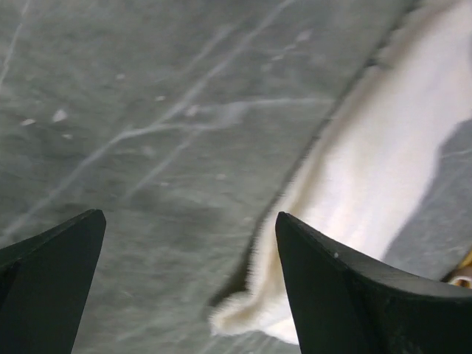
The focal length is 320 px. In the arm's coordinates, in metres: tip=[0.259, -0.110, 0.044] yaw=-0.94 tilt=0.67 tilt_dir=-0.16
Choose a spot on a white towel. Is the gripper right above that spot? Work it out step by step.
White towel: at (358, 187)
Spot straight below the gripper: (155, 182)
Offset right in the image ≈ 0.156 m
Offset up in the image ≈ -0.030 m
Image right, in the arm's axes = (cos(yaw), sin(yaw)) = (cos(-0.94), sin(-0.94)) = (0.590, -0.808)
Image up, in the arm's axes = (-sin(yaw), cos(yaw)) = (0.808, 0.590)
Move = offset right × image right + offset up × image up = 0.156 × (0.590, -0.808) + (-0.030) × (0.808, 0.590) = (0.068, -0.144) m
New position = tip + move = (0.259, -0.110) + (0.068, -0.144) = (0.327, -0.254) m
Length of the move = √(0.068² + (-0.144)²) = 0.159 m
Lined up (within 0.02 m)? 0.159 ≥ 0.02, so no
